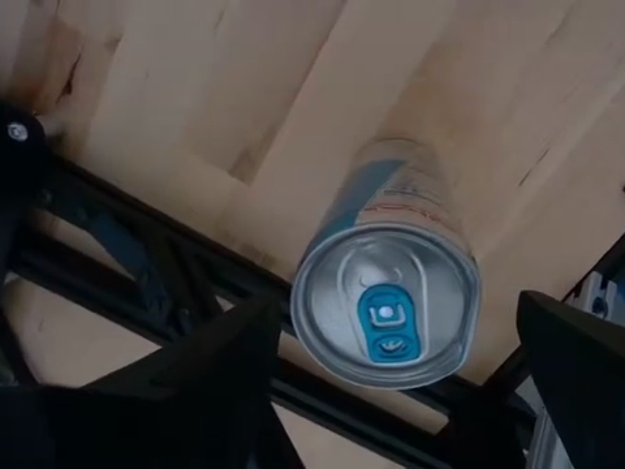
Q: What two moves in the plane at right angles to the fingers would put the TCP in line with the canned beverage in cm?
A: 0.6 cm to the left; 0.1 cm up
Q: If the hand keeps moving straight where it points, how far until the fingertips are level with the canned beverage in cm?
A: 1.0 cm
